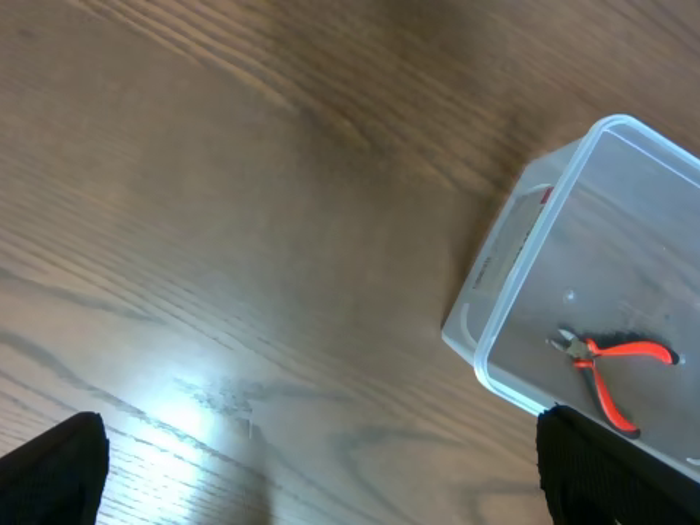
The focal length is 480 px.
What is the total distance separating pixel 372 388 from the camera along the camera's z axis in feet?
1.193

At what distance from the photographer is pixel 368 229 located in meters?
0.360

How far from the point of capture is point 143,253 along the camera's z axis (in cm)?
33.4

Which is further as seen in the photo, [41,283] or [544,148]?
[544,148]

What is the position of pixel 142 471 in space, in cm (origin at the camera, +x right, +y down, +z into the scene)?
(-15.2, 15.3, 33.9)

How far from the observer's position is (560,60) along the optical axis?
1.248 feet

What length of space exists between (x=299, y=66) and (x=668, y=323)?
1.206 ft

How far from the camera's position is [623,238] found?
1.290ft

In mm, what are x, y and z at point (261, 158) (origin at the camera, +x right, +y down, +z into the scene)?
(-65, -76, 345)

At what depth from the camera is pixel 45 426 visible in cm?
32.7

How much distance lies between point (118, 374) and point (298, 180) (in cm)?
19.1

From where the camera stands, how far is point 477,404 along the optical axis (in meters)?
0.378

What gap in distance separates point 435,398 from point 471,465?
0.064 metres

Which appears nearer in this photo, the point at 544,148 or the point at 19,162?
the point at 19,162

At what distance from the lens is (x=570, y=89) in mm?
383

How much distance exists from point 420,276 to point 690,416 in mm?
271

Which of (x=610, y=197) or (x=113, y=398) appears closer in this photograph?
(x=113, y=398)
